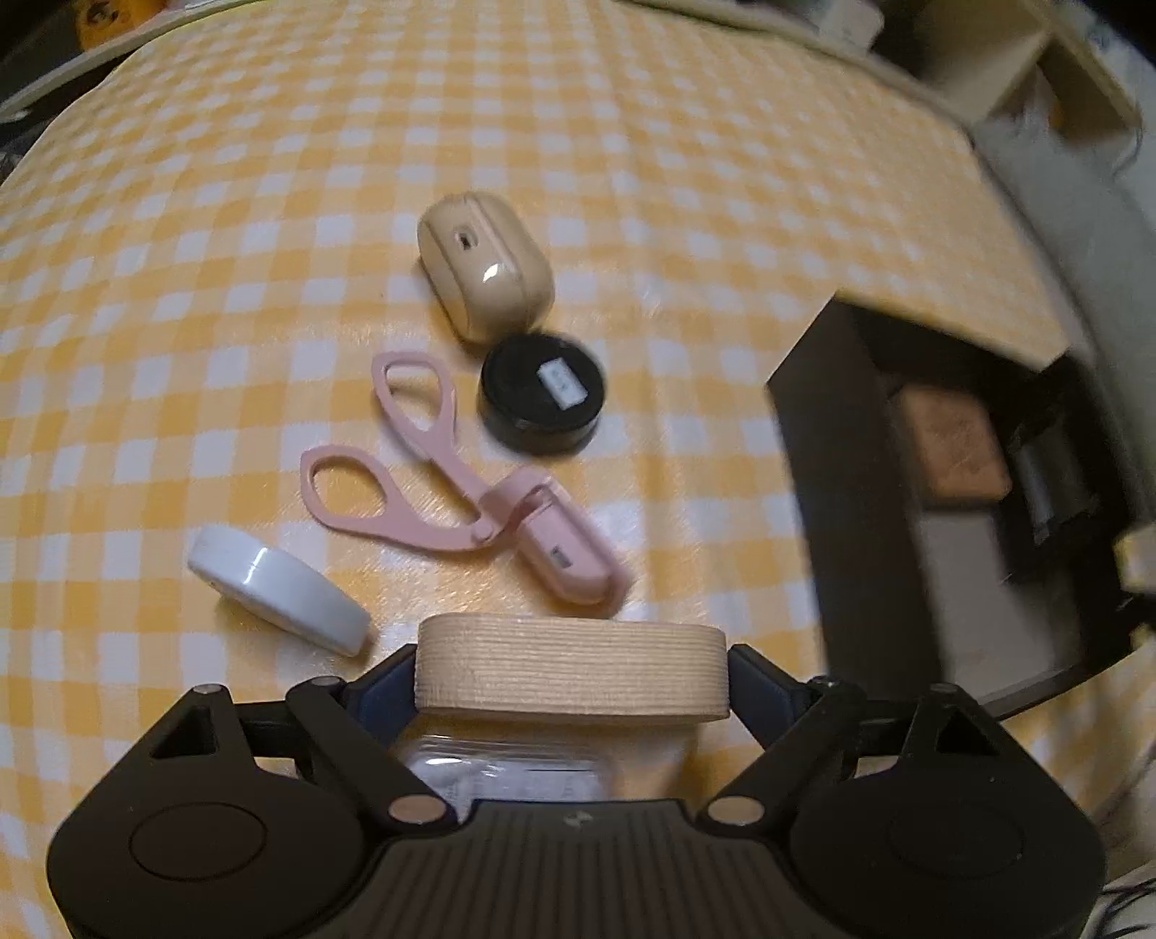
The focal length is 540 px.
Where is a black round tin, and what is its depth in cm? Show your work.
Location: (542, 398)
Edges: (480, 393), (605, 393)
Size in the image = 605 − 480 = 125 px
Physical size ≈ 4.8 cm
Depth = focal length × physical size ÷ size in the image = 540 × 4.8 ÷ 125 = 20.7 cm
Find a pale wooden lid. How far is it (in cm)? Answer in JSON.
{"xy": [571, 669], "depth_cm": 12.4}
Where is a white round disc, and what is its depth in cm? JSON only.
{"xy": [279, 589], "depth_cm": 12.3}
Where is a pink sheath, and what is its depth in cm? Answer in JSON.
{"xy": [563, 549], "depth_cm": 16.2}
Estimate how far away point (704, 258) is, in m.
0.26
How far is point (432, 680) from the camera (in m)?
0.12
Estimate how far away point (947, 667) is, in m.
0.14
